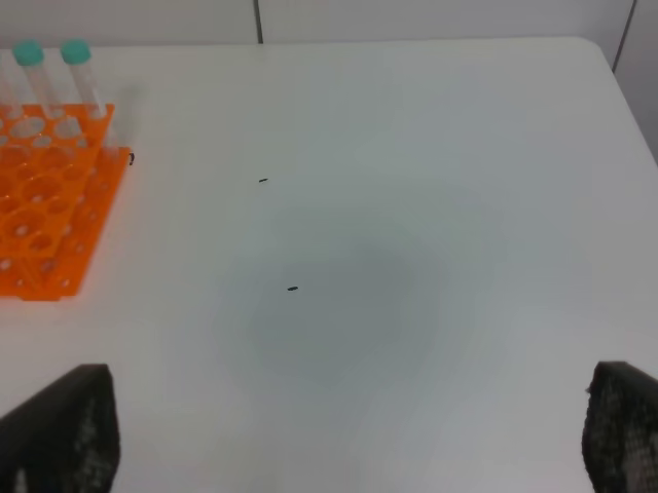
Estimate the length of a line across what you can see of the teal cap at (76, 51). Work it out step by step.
Real size ≈ 2.1 cm
Endpoints: (61, 51), (89, 51)
Size in the image = 89 - 61 = 28 px
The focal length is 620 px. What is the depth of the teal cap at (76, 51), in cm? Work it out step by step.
Distance from the camera = focal length · real size / size in the image = 620 · 2.1 / 28 = 46.5 cm
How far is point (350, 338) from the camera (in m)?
0.442
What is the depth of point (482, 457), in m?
0.386
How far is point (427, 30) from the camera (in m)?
0.691
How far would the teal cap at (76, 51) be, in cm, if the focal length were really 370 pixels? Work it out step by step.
Distance from the camera = focal length · real size / size in the image = 370 · 2.1 / 28 = 27.8 cm
